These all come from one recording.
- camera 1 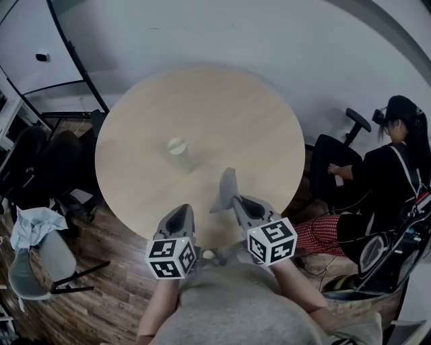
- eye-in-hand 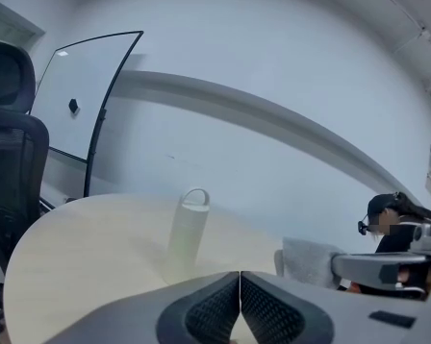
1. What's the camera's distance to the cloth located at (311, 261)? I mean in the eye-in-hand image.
13.0 cm
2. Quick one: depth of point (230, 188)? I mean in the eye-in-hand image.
92.4 cm
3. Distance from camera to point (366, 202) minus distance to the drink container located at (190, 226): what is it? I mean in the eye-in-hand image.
54.5 cm
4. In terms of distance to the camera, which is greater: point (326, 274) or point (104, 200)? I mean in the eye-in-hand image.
point (104, 200)
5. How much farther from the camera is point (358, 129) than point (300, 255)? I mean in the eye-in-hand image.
54.7 cm
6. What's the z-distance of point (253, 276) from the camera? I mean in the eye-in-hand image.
6.5 cm
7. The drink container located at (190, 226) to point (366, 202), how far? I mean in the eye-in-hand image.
137.2 cm
